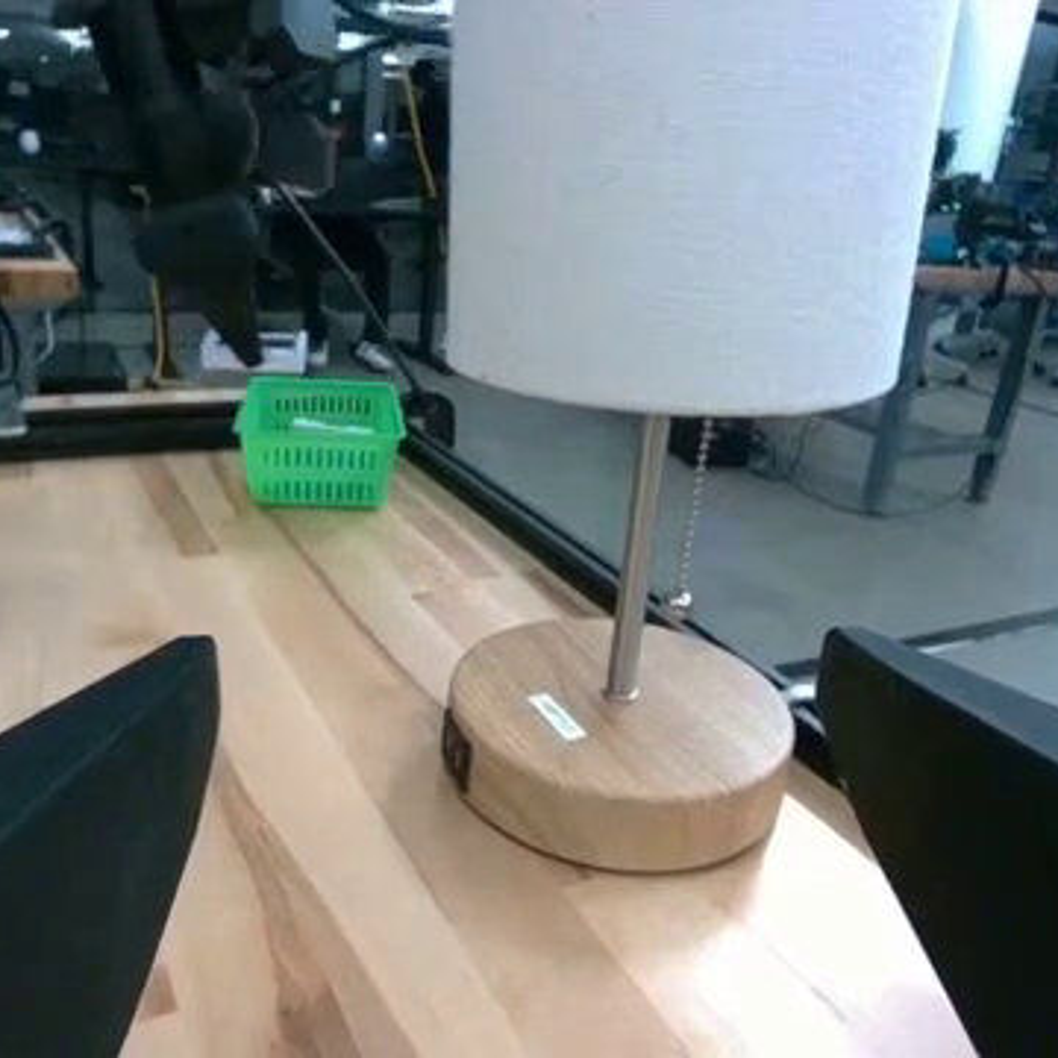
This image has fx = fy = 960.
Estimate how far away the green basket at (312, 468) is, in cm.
63.8
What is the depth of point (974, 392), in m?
4.143
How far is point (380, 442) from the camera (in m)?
0.635
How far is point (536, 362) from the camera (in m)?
0.285
